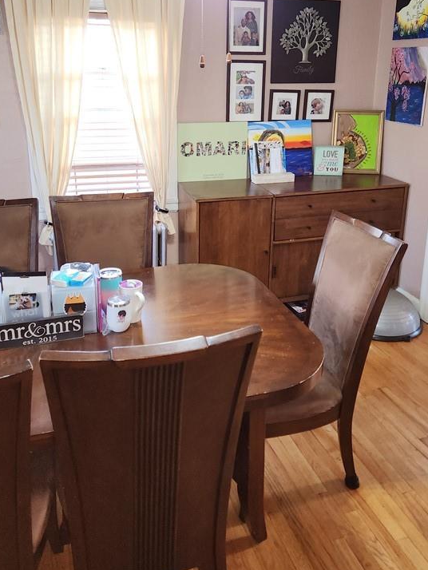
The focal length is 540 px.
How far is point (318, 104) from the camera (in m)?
3.95
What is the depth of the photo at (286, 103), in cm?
392.8
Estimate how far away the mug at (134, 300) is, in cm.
206.7
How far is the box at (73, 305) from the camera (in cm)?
200.4
